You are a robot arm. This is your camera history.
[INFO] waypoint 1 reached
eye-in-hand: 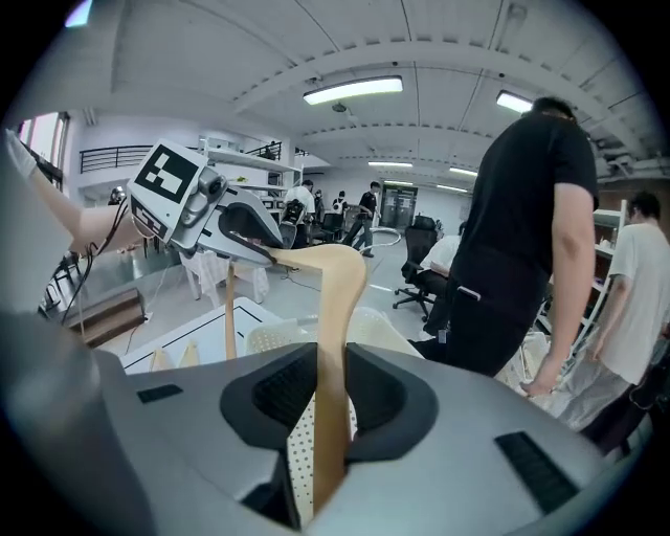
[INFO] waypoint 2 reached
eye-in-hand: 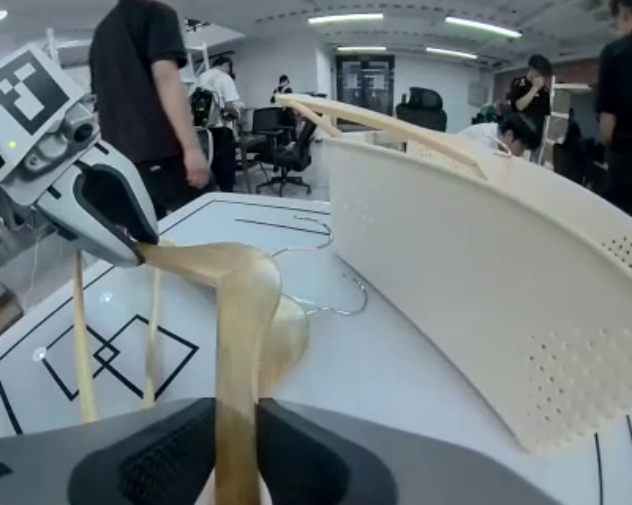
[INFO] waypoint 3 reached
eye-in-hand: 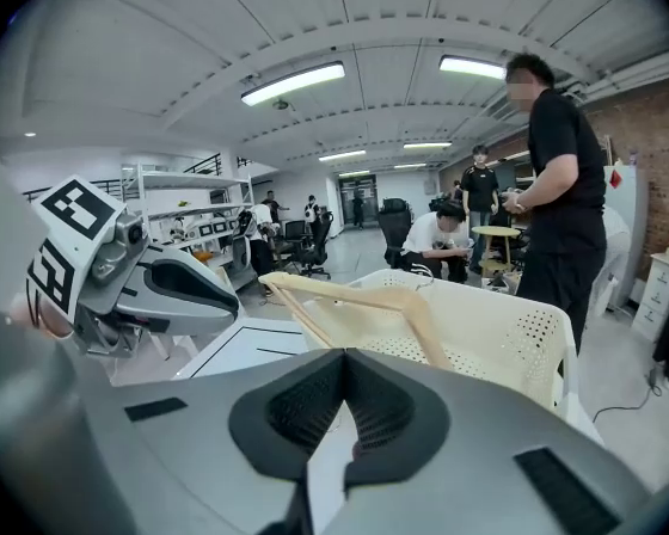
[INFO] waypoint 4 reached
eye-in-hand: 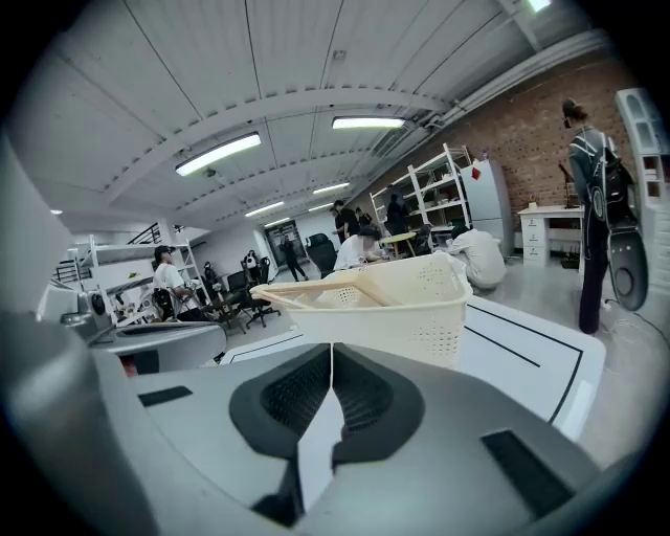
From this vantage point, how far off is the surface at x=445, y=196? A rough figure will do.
274 centimeters
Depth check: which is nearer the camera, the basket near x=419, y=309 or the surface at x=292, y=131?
the basket near x=419, y=309
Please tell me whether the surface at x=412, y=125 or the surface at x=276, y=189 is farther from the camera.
the surface at x=276, y=189
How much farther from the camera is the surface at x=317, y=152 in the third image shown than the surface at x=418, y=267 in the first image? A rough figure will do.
339 centimeters
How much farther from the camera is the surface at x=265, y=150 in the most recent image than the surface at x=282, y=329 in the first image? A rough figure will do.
221 centimeters
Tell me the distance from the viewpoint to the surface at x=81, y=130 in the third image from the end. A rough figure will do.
13 centimeters
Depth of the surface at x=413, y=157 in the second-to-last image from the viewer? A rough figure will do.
478 centimeters
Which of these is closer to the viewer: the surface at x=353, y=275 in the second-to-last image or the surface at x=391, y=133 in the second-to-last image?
the surface at x=353, y=275 in the second-to-last image
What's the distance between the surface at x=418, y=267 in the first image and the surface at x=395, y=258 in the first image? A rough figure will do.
258 centimeters
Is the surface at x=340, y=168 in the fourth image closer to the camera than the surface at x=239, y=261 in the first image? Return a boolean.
false
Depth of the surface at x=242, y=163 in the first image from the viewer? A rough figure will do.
238 centimeters
